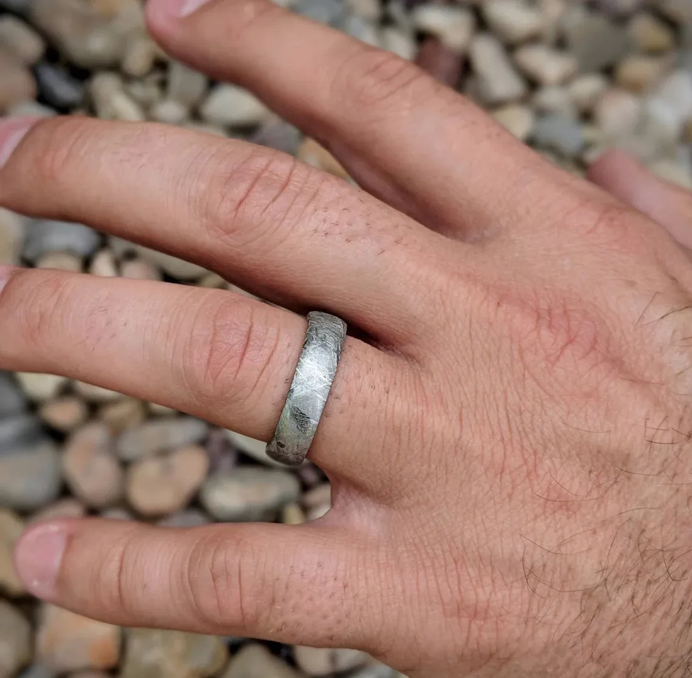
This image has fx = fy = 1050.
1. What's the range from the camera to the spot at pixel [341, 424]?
Approximately 15.3 centimeters.
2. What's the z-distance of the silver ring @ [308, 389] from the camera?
Approximately 14.9 centimeters.
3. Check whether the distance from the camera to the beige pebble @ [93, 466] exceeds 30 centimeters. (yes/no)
No.
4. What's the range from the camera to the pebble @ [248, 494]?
Approximately 19.5 centimeters.
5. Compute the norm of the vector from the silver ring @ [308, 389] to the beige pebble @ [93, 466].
Approximately 6.7 centimeters.
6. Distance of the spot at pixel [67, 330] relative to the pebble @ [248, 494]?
Approximately 5.3 centimeters.
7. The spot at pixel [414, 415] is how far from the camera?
Approximately 15.5 centimeters.
